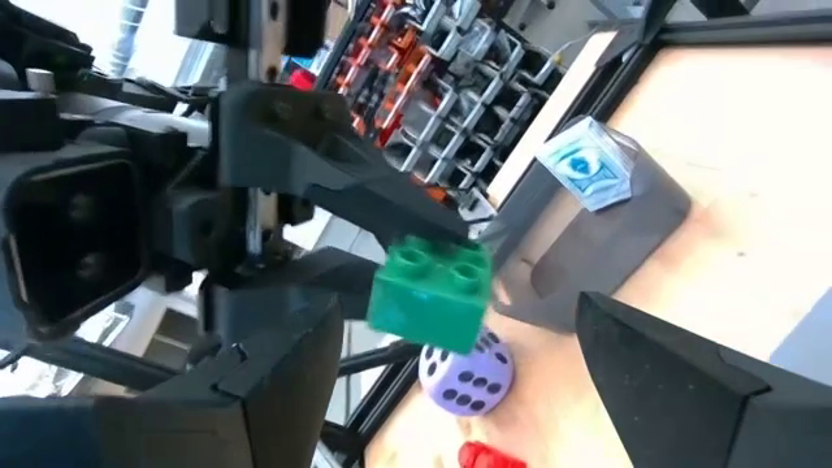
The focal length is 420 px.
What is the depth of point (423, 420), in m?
0.582
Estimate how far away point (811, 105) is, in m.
0.315
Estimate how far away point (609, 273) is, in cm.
38.0
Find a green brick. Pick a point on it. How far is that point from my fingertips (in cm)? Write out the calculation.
Where the fingertips would meet: pixel (458, 307), depth ≈ 10.9 cm
Green brick: pixel (432, 285), depth ≈ 11.9 cm
Ahead = object depth - fingertip depth = 11.9 - 10.9 = 1.0 cm
Right of the fingertips ≈ -0.6 cm
Down from the fingertips ≈ -0.5 cm
Distance = sqrt(ahead^2 + right^2 + down^2) = sqrt(1.0^2 + (-0.6)^2 + (-0.5)^2) = 1.3 cm
